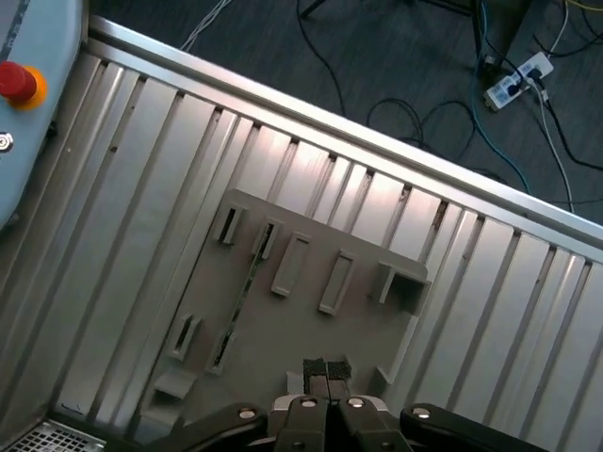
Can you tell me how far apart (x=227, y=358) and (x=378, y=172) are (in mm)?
229

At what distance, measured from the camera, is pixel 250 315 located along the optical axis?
35.1 centimetres

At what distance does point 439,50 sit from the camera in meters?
1.231

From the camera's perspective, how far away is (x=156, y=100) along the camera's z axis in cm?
36.0

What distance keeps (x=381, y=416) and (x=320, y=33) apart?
1.313 meters

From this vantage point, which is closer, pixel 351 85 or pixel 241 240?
pixel 241 240

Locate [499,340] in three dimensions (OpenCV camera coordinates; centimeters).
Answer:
(19.8, 10.8, 36.6)

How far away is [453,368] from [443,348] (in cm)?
2.2

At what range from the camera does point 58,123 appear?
1.159 feet

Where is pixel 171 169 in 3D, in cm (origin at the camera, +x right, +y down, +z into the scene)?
(-12.3, -5.9, 35.8)

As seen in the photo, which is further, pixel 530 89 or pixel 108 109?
pixel 530 89

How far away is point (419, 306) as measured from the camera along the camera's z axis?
1.048 feet

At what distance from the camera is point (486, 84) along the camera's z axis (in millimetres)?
1237

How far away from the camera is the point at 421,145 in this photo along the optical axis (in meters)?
1.224

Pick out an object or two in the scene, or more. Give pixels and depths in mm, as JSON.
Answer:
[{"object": "grey holder", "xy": [311, 329], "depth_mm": 352}]

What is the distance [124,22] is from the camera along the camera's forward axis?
47.10 inches

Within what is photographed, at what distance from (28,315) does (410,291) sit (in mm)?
358

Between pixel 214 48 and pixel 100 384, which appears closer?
pixel 100 384
